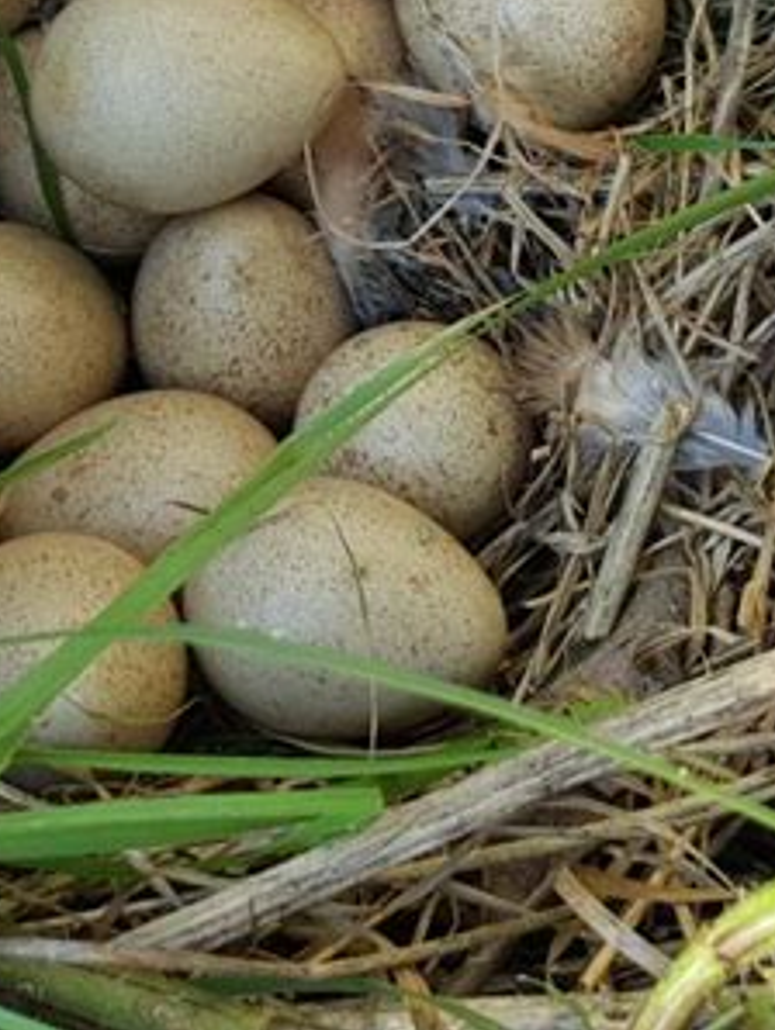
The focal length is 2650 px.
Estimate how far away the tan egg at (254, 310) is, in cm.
39.9
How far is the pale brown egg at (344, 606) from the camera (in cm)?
35.3
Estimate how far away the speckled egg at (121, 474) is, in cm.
37.6
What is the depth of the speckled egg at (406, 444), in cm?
38.2
